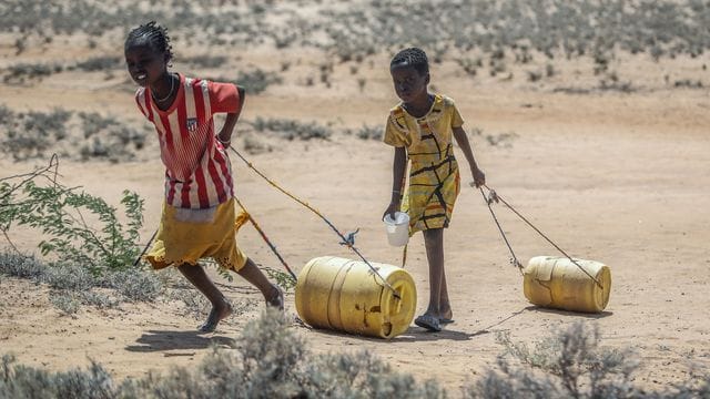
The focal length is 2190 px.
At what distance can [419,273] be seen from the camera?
20047 millimetres

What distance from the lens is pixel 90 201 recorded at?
16.1 m

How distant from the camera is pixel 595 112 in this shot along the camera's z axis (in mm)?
46937

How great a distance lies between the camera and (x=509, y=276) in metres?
19.7

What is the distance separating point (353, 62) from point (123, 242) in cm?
4497

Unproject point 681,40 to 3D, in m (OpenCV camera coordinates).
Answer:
(9.50, -4.63, 63.75)

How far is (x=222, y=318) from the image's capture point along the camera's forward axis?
42.8 feet

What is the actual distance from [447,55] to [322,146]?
1041 inches

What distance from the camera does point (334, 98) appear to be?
2036 inches

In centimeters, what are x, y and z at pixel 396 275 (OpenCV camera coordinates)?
(25, 46, 1314)

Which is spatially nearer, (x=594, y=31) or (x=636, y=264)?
(x=636, y=264)

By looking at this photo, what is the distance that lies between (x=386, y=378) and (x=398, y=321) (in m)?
5.03

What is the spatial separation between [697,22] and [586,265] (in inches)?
2223

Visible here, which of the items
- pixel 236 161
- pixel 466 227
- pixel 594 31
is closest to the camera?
pixel 466 227

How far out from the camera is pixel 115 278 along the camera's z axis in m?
15.2

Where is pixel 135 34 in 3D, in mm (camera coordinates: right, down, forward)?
(-1179, -887, 11805)

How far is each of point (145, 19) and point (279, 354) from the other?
7008 centimetres

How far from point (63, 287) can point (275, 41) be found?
53.9m

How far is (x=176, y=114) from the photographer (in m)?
11.8

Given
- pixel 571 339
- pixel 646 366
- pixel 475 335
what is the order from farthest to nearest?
pixel 475 335 → pixel 646 366 → pixel 571 339

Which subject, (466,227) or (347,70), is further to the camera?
(347,70)

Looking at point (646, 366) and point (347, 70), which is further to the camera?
point (347, 70)

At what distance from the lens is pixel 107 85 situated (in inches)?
2131
